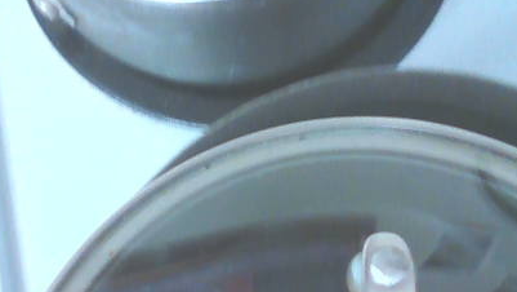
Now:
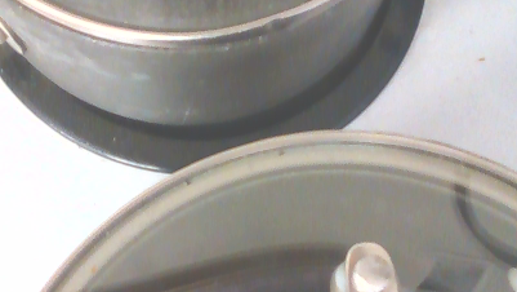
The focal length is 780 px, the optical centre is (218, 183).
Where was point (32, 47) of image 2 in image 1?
[83, 18]
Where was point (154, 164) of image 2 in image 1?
[204, 124]
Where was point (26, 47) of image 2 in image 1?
[77, 18]
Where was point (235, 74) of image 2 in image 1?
[274, 27]
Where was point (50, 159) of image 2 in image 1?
[108, 125]
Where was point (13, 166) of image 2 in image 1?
[74, 133]
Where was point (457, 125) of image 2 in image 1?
[500, 63]
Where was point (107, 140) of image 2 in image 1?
[159, 102]
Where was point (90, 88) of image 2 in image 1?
[139, 53]
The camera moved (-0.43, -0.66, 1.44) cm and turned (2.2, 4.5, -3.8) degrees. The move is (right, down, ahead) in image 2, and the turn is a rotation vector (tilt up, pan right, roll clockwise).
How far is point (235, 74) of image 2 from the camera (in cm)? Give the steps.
In image 1: (274, 27)
Lens distortion: small
With the camera's turn undone = (274, 27) rotated by (-2.2, -4.5, 3.8) degrees = (222, 60)
Parallax in y = 60 - 74 = -14 px
Pixels from centre = 60 - 183 = -123 px
Depth = (focal length * move down - pixels from centre * move ahead) / parallax = (780 * (-0.66) - (-123) * 1.44) / (-14) = (-514.8 - (-177.12)) / (-14) = -337.68 / (-14) = 24.1 cm
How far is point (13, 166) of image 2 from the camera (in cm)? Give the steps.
In image 1: (74, 133)
Lens distortion: small
With the camera's turn undone = (74, 133) rotated by (-2.2, -4.5, 3.8) degrees = (13, 151)
Parallax in y = 151 - 166 = -15 px
Pixels from centre = 151 - 183 = -32 px
Depth = (focal length * move down - pixels from centre * move ahead) / parallax = (780 * (-0.66) - (-32) * 1.44) / (-15) = (-514.8 - (-46.08)) / (-15) = -468.72 / (-15) = 31.2 cm
